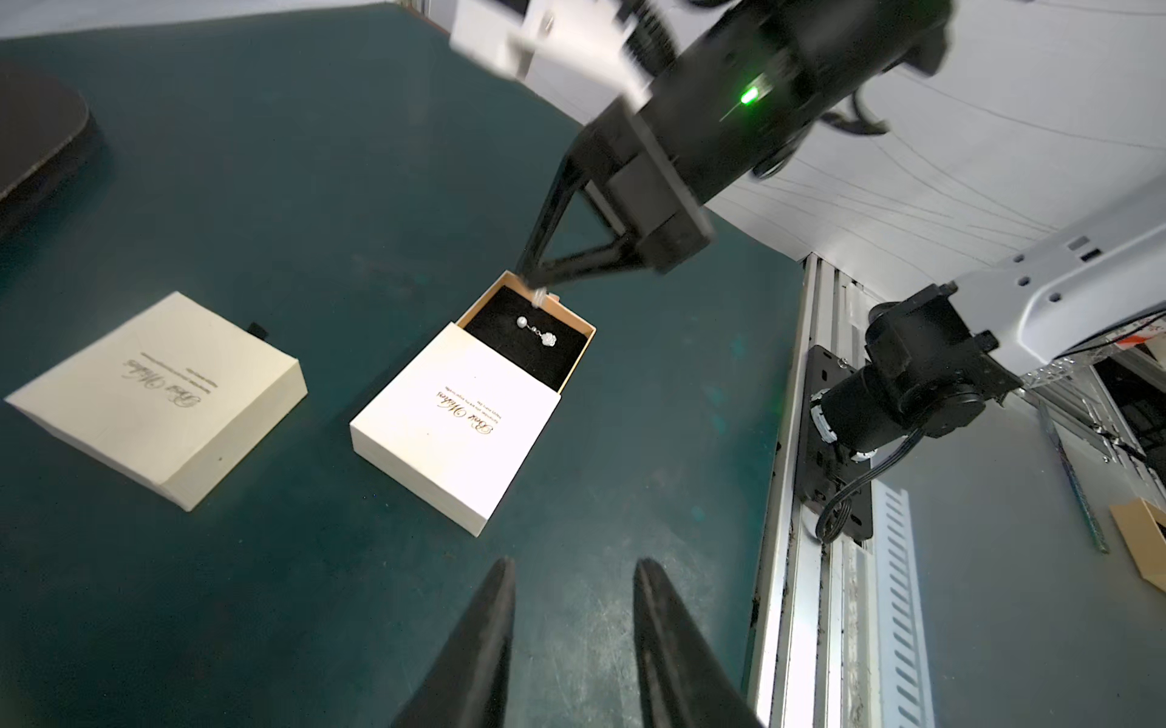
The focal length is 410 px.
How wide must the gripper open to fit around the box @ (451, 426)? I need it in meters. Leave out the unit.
0.088
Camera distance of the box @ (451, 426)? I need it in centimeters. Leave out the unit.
23.7
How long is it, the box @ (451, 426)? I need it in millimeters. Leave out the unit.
156
